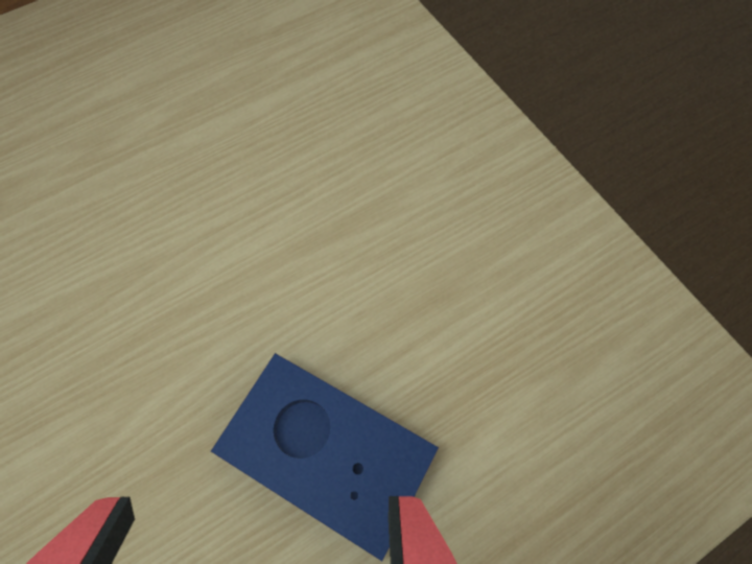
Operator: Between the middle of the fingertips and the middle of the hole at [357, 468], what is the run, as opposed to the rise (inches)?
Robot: About 0.8 inches.
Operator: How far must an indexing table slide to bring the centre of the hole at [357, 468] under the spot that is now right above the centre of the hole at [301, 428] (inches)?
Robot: About 1.8 inches.
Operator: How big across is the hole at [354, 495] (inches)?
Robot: About 0.2 inches.
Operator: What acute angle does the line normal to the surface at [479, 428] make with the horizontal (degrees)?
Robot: About 90 degrees.
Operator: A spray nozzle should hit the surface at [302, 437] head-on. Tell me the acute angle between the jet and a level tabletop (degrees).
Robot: About 90 degrees.
